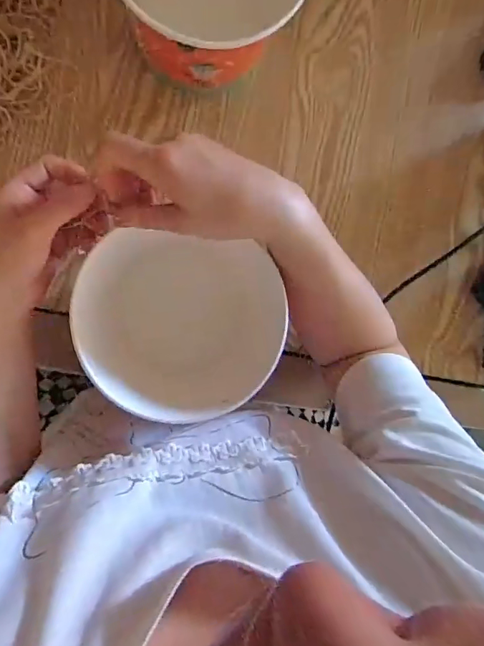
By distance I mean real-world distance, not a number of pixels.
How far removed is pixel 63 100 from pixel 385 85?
33.5 centimetres

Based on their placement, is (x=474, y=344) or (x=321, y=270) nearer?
(x=321, y=270)

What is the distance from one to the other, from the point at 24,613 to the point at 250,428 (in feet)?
0.686

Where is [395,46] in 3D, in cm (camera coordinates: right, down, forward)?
(16.5, -29.7, 50.2)

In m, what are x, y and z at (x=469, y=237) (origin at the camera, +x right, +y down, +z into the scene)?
(0.252, -0.095, 0.516)

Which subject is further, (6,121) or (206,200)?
(6,121)

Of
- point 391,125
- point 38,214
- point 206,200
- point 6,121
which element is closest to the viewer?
point 206,200

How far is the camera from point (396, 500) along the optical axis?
29.6 centimetres

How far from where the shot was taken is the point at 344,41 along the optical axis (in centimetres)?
49.5

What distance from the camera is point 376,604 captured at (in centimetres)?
24.6

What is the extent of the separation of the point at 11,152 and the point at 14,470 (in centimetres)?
29.9

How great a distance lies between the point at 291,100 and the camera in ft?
1.617

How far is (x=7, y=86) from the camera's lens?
43.7cm

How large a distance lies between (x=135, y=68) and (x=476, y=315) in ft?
1.473

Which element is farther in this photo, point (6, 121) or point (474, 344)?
point (474, 344)

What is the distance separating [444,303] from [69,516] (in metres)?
0.434

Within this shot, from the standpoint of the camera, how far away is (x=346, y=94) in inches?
19.67

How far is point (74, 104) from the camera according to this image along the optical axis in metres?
0.455

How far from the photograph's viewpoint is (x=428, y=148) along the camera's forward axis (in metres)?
0.522

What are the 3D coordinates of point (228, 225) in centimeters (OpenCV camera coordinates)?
(-1.0, -6.6, 31.7)

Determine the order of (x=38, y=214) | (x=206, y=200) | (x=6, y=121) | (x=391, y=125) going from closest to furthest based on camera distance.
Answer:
(x=206, y=200)
(x=38, y=214)
(x=6, y=121)
(x=391, y=125)

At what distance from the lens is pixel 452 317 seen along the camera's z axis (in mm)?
530

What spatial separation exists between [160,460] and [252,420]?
0.301 ft
